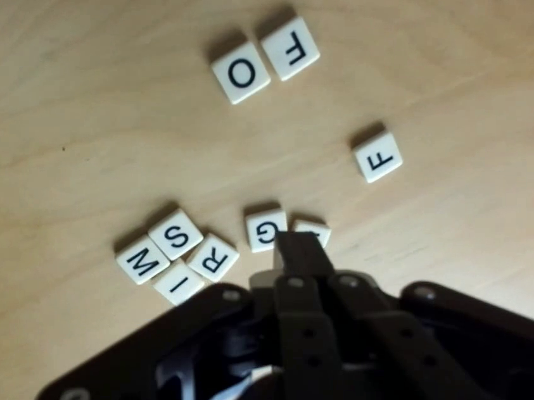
**Question:** Does the tile located at column 238, row 68 measure less than 30 millimetres from side to side? Format: JSON
**Answer:** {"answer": true}

**Question:** From where this photo was taken, how far away is the tile located at column 238, row 68, in millimetres? Format: JSON
**Answer:** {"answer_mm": 186}

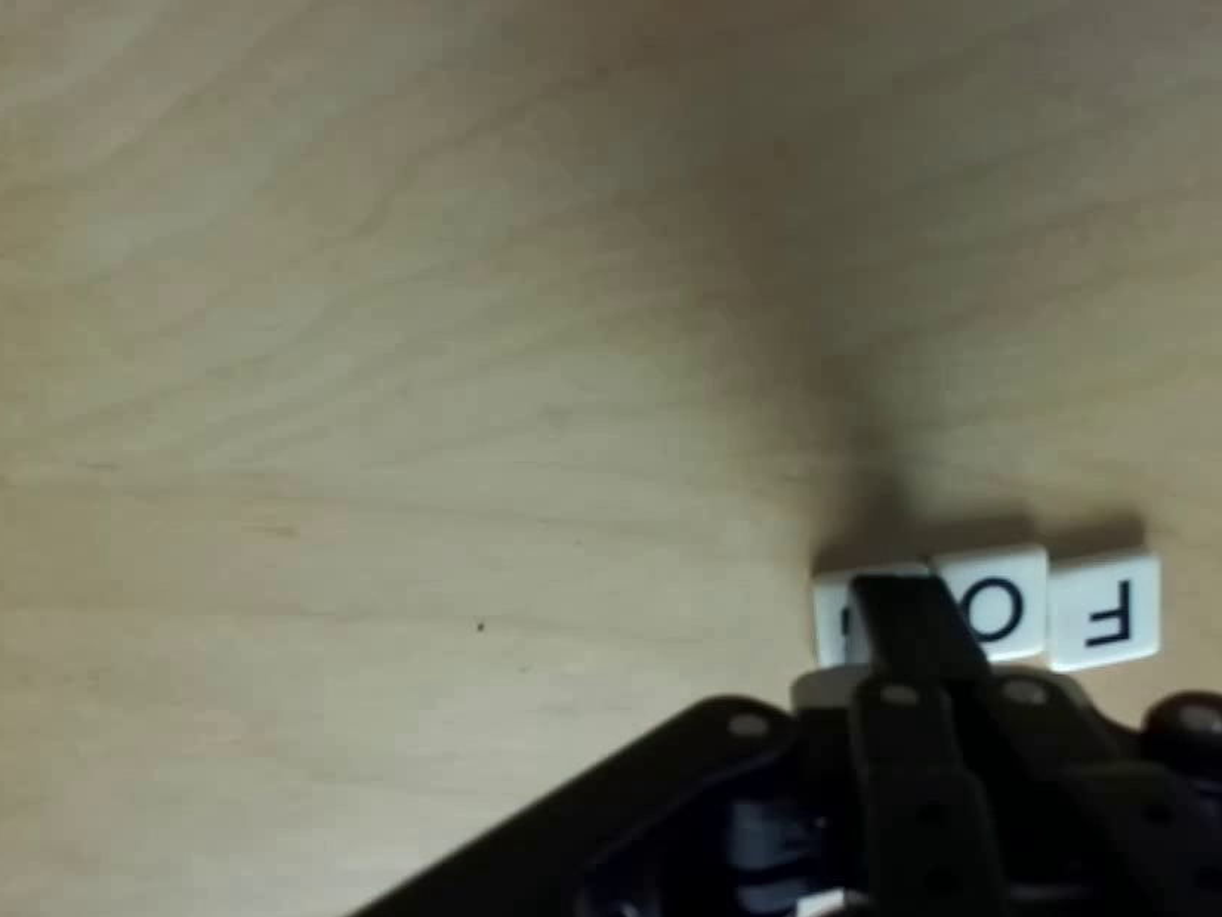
**Question:** From where this photo was taken, how far away is the tile located at column 1107, row 587, in millimetres? Format: JSON
**Answer:** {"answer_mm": 173}

